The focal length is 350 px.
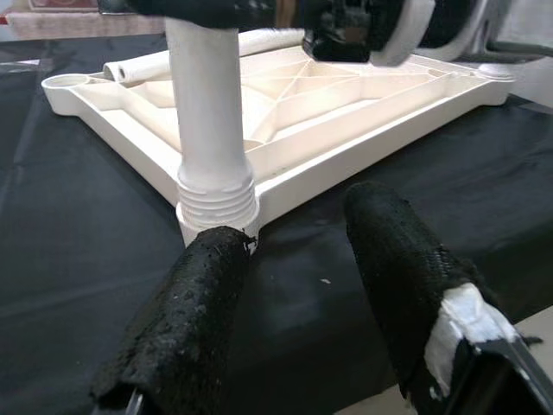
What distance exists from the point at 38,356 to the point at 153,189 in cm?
16.1

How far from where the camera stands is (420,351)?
0.06 meters

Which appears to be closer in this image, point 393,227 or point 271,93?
point 393,227

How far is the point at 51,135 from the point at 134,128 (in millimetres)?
96

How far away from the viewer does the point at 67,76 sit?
0.46m

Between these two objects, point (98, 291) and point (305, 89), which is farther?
point (305, 89)

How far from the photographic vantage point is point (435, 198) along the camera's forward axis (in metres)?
0.31

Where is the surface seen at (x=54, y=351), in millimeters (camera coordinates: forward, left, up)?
(196, 119, -77)

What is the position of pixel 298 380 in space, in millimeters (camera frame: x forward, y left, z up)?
(215, -18, -104)

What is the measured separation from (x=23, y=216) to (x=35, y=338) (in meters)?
0.13

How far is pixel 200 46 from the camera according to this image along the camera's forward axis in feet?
0.53

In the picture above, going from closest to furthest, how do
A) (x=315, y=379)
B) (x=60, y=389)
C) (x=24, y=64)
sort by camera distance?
(x=60, y=389)
(x=315, y=379)
(x=24, y=64)

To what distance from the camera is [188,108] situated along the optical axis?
184 mm

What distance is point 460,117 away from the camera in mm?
460

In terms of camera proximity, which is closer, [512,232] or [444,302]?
[444,302]

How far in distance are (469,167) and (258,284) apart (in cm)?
26.4

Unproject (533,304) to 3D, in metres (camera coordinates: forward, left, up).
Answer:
(0.300, -0.230, -0.081)

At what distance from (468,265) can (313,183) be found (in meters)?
0.23

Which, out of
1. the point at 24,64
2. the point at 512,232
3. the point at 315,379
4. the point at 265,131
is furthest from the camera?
the point at 24,64

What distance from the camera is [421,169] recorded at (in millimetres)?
351

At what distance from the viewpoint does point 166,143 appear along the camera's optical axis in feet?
1.21

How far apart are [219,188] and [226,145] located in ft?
0.09

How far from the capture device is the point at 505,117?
46.6 cm
